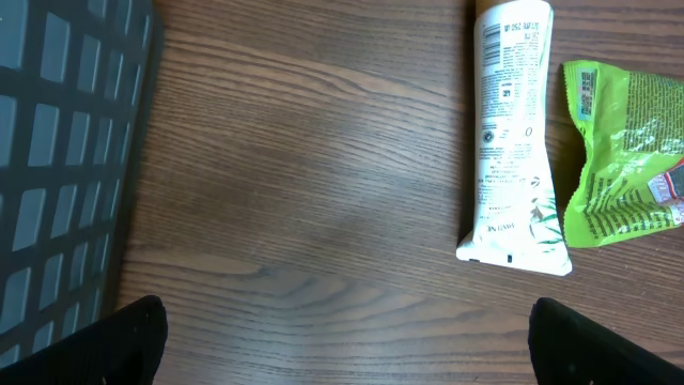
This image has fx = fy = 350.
The lateral correction needed for the green snack bag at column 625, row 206 is to the right.
To reach the white tube, the hand has to go right.
In camera coordinates, the white tube has a depth of 9.5 inches.
The approach-axis offset between the TCP and the green snack bag is 6.1 inches.
